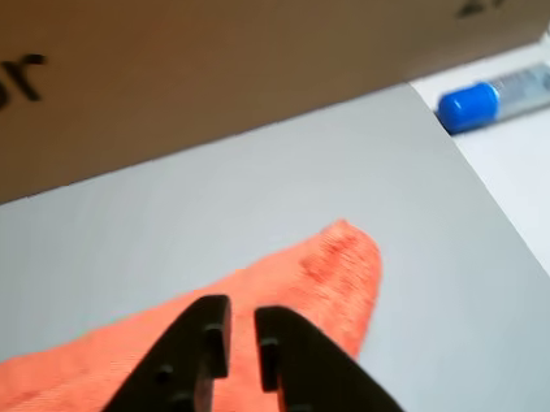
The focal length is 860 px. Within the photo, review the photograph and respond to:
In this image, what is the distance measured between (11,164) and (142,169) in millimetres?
42

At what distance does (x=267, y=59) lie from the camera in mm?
232

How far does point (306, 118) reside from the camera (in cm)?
27.1

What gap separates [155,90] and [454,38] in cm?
10.7

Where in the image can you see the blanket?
(332,269)

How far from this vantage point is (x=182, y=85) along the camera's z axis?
8.83 inches

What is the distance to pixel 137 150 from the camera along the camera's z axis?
0.793 feet

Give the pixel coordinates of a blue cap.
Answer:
[468, 108]

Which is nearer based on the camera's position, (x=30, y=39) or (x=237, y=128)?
(x=30, y=39)

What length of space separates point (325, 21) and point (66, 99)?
0.072m

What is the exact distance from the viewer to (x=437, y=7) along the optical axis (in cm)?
25.1

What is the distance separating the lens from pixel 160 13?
19.4cm

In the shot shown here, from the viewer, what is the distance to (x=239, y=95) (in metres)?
0.242

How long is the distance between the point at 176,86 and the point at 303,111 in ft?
0.188

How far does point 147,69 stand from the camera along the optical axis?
0.211 meters

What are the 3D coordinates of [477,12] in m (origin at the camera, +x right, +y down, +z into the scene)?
(0.065, -0.062, 0.265)

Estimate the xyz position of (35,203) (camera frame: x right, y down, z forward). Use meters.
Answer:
(-0.066, -0.001, 0.237)
